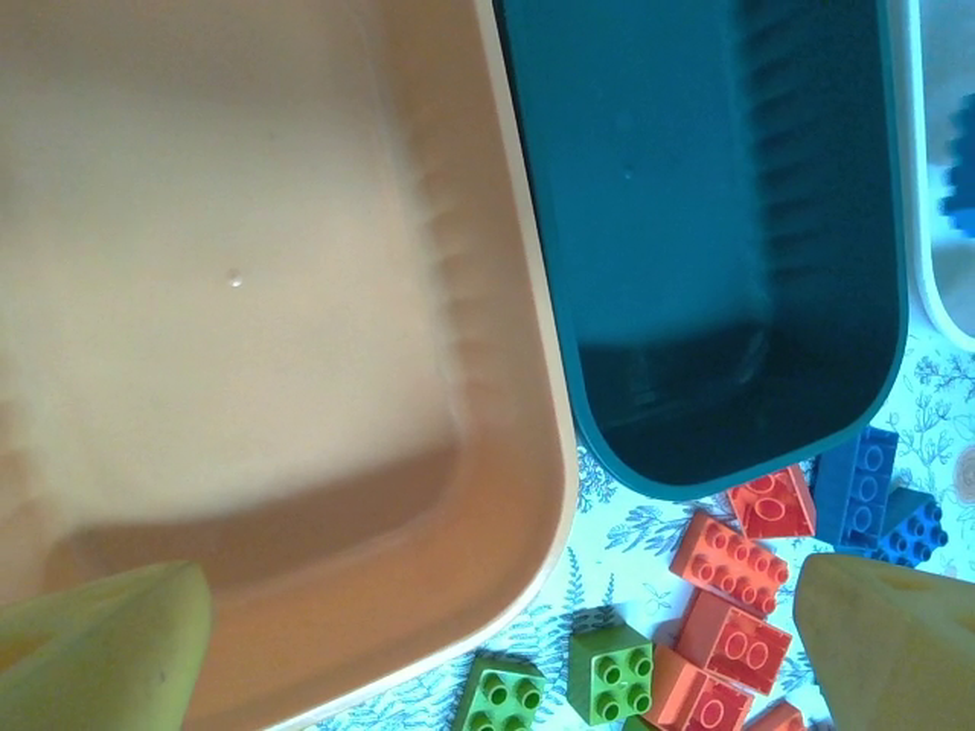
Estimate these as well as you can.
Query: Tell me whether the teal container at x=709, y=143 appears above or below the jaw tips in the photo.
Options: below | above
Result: above
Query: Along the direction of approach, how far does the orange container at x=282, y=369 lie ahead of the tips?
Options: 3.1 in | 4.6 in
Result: 4.6 in
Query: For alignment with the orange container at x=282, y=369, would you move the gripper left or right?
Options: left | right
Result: left
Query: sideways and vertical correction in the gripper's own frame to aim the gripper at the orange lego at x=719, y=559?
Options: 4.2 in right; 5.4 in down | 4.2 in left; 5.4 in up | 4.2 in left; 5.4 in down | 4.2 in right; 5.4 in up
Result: 4.2 in right; 5.4 in down
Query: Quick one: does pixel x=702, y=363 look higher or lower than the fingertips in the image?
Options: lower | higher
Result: higher
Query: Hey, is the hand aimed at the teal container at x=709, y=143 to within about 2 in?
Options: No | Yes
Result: No
